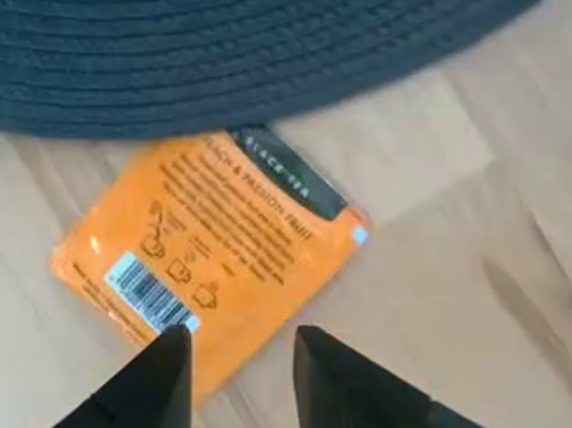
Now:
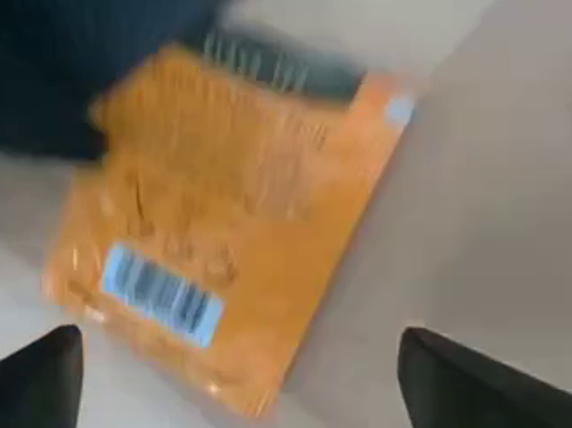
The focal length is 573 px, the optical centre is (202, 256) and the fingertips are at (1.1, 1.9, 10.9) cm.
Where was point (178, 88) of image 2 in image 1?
[216, 161]
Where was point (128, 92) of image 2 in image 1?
[179, 148]
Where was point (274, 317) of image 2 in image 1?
[232, 342]
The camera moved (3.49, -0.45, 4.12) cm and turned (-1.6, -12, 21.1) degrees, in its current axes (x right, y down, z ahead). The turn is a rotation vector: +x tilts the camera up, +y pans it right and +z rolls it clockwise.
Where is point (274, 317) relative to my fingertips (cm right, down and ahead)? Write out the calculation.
Match in image 1: (232, 342)
Lens distortion: small
Without the rotation = (232, 342) rotated by (1.6, 12, -21.1) degrees = (380, 289)
Parallax in x = 380 − 274 = 106 px
Pixels from centre = 380 − 202 = 178 px
Depth = (focal length × move right − pixels from centre × move ahead) ÷ parallax = (573 × 3.49 − 178 × 4.12) ÷ 106 = (1999.77 − 733.36) ÷ 106 = 1266.41 ÷ 106 = 11.9 cm
Right of the camera = (x − centre x) × depth ÷ focal length = (274 − 202) × 11.9 ÷ 573 = 1.5 cm
Down from the camera = (y − centre y) × depth ÷ focal length = (317 − 256) × 11.9 ÷ 573 = 1.3 cm
From the fingertips = (right, down, depth) − fingertips = (1.5, 1.3, 11.9) − (1.1, 1.9, 10.9) = (0.4, -0.6, 1.0) cm
Between the fingers? maybe
